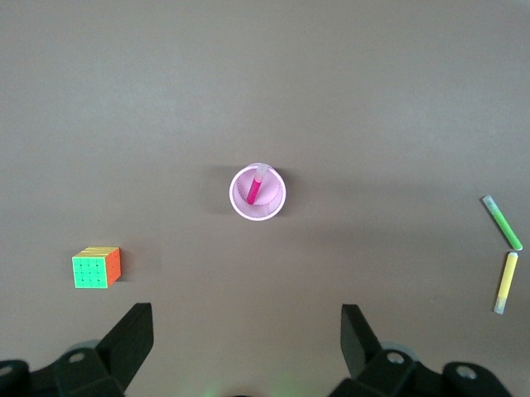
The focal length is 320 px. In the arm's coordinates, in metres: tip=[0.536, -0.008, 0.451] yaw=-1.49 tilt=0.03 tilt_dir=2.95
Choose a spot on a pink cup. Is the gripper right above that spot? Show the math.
Pink cup: pixel (271, 194)
Where the gripper would land: (263, 210)
Gap right in the picture ≈ 0.013 m
Gap up in the picture ≈ 0.023 m
Picture right, in the arm's axes = (cos(yaw), sin(yaw)) = (cos(-1.49), sin(-1.49)) = (0.081, -0.997)
Picture up, in the arm's axes = (-sin(yaw), cos(yaw)) = (0.997, 0.081)
Move = gap right × picture right + gap up × picture up = 0.013 × (0.081, -0.997) + 0.023 × (0.997, 0.081) = (0.024, -0.011) m
New position = tip + move = (0.536, -0.008) + (0.024, -0.011) = (0.560, -0.019) m
Length of the move = √(0.024² + (-0.011)²) = 0.026 m
Lined up (within 0.02 m)? 0.026 ≥ 0.02, so no
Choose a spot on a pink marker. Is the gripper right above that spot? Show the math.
Pink marker: pixel (262, 169)
Where the gripper would land: (263, 210)
Gap right in the picture ≈ 0.000 m
Gap up in the picture ≈ 0.072 m
Picture right, in the arm's axes = (cos(yaw), sin(yaw)) = (cos(-1.49), sin(-1.49)) = (0.081, -0.997)
Picture up, in the arm's axes = (-sin(yaw), cos(yaw)) = (0.997, 0.081)
Move = gap right × picture right + gap up × picture up = 0.000 × (0.081, -0.997) + 0.072 × (0.997, 0.081) = (0.072, 0.006) m
New position = tip + move = (0.536, -0.008) + (0.072, 0.006) = (0.608, -0.002) m
Length of the move = √(0.072² + 0.006²) = 0.072 m
Lined up (within 0.02 m)? 0.072 ≥ 0.02, so no
